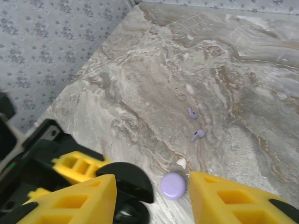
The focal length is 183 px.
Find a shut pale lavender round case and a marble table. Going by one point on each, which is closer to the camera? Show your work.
Shut pale lavender round case: pixel (173, 185), depth ≈ 34.0 cm
Marble table: pixel (243, 70), depth ≈ 41.0 cm
Depths: 34.0 < 41.0
Answer: shut pale lavender round case
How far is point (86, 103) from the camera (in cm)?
58.2
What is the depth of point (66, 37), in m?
0.66
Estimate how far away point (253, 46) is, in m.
0.43
